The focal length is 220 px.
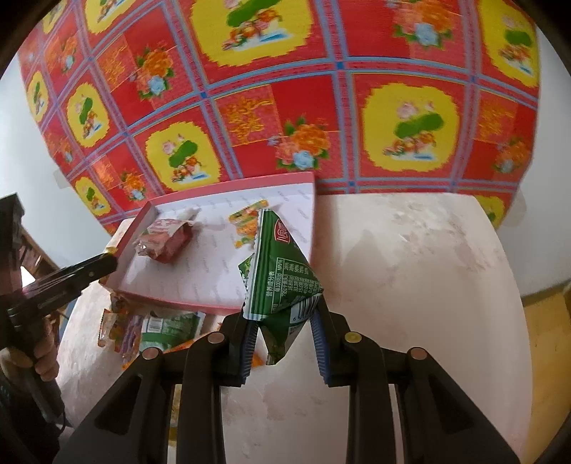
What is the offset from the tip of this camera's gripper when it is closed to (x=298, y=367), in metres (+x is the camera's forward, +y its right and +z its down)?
(0.019, 0.009, 0.062)

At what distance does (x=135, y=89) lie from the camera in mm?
182

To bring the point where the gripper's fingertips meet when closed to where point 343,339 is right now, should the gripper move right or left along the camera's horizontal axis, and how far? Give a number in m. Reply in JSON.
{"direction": "right", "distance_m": 0.021}

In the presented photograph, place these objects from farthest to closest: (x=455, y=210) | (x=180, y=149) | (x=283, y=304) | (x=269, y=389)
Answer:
(x=180, y=149)
(x=455, y=210)
(x=269, y=389)
(x=283, y=304)

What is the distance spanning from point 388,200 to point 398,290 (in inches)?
4.74

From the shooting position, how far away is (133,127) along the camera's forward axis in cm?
22.6

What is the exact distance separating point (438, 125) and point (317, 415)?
0.972 feet

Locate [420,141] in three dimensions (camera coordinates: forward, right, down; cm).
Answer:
(19.7, 15.3, -11.1)

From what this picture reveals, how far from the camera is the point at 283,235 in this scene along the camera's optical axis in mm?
106

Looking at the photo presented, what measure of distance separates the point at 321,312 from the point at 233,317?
0.04 m

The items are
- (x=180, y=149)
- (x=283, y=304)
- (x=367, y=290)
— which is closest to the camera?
(x=283, y=304)

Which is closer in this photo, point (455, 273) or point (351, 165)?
point (455, 273)

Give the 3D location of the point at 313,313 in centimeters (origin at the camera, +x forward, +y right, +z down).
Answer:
(10.4, 1.4, 3.7)

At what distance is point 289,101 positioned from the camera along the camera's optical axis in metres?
0.20

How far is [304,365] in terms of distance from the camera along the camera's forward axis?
0.488 feet

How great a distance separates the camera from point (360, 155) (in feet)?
0.76

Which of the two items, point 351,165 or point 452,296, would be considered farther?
point 351,165

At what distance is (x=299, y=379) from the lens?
0.14 metres

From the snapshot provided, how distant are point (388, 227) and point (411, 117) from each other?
125mm

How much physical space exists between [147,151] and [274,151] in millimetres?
194

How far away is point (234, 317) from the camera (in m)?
0.09

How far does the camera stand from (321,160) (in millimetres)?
248

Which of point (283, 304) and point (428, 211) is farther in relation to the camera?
point (428, 211)

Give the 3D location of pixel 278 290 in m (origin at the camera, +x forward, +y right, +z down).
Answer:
(0.093, -0.003, 0.022)

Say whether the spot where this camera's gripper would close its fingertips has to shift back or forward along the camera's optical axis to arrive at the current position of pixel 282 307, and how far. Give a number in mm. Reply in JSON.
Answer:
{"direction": "back", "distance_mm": 38}

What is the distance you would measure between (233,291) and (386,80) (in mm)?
261

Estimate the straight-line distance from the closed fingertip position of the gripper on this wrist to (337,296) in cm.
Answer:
7.0
